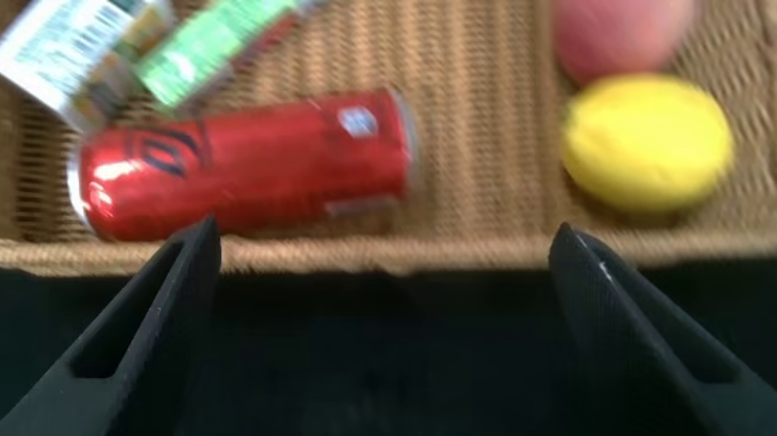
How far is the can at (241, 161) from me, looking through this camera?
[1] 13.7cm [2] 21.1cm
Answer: [2]
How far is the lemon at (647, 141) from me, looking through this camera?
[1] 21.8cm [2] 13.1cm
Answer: [1]
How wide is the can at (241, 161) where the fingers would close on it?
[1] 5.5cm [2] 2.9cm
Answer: [1]
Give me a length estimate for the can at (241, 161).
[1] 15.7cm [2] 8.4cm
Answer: [1]
